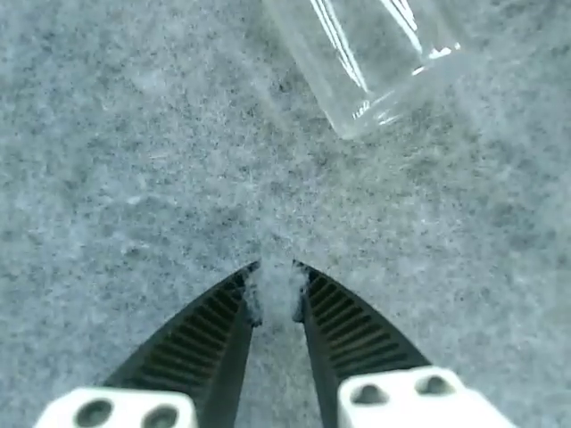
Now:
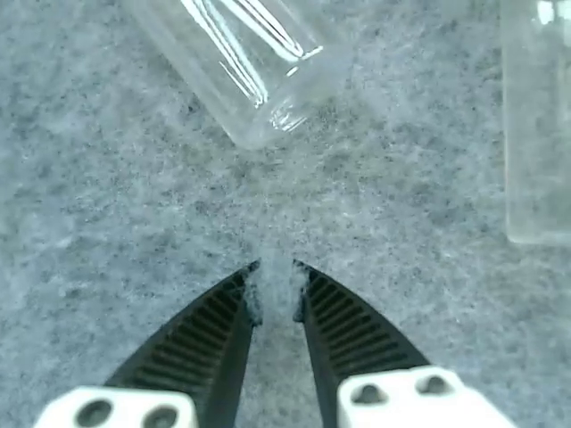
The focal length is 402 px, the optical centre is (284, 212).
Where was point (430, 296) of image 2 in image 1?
[494, 318]
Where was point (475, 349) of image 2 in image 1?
[530, 378]
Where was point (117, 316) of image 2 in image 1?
[172, 282]
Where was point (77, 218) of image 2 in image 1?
[148, 177]
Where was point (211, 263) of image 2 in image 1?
[277, 246]
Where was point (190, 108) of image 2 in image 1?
[281, 87]
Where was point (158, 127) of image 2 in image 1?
[245, 101]
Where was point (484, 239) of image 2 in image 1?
[561, 270]
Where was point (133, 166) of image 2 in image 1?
[213, 135]
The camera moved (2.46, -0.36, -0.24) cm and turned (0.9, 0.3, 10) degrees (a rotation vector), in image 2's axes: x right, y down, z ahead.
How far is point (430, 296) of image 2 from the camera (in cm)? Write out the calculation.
In image 1: (494, 318)
Lens distortion: small
With the camera's turn undone = (494, 318) rotated by (-0.9, -0.3, -10) degrees = (508, 286)
Parallax in x = 508 - 430 = 78 px
Pixels from centre = 508 - 284 = 224 px
Depth = (focal length · move right - pixels from centre · move ahead) / parallax = (402 · 2.46 - 224 · (-0.24)) / 78 = (988.92 - (-53.76)) / 78 = 1042.68 / 78 = 13.4 cm
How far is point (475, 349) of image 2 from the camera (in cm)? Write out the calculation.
In image 1: (530, 378)
Lens distortion: small
With the camera's turn undone = (530, 378) rotated by (-0.9, -0.3, -10) degrees = (554, 340)
Parallax in x = 554 - 475 = 79 px
Pixels from centre = 554 - 284 = 270 px
Depth = (focal length · move right - pixels from centre · move ahead) / parallax = (402 · 2.46 - 270 · (-0.24)) / 79 = (988.92 - (-64.8)) / 79 = 1053.72 / 79 = 13.3 cm
